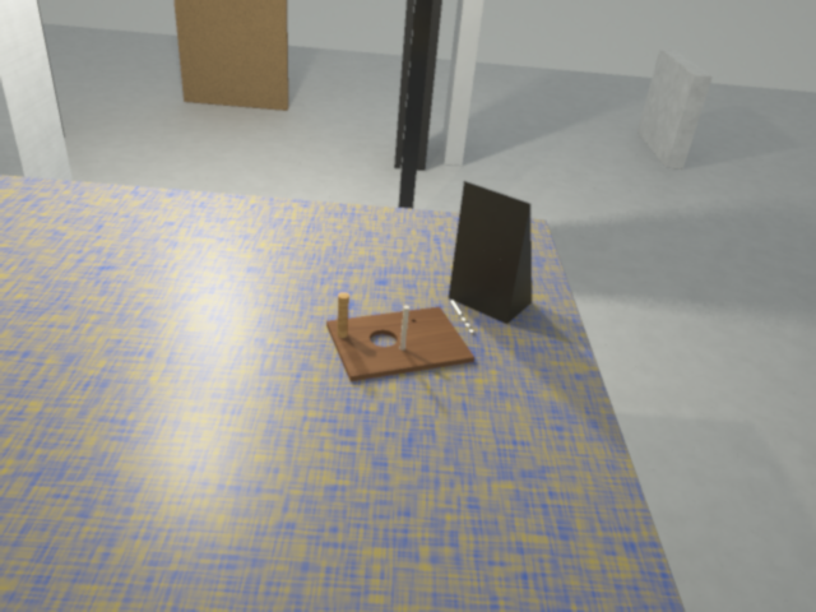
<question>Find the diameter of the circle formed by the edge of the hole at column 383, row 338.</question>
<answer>0.040 metres</answer>
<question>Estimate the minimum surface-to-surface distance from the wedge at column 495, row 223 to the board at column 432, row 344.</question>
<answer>0.040 metres</answer>
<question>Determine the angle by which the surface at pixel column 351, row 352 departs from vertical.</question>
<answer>90°</answer>
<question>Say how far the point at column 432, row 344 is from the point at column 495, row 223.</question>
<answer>0.195 metres</answer>
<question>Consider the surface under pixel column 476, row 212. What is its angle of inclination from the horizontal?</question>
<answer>90°</answer>
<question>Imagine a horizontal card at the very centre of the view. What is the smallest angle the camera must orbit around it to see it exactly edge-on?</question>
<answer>33°</answer>
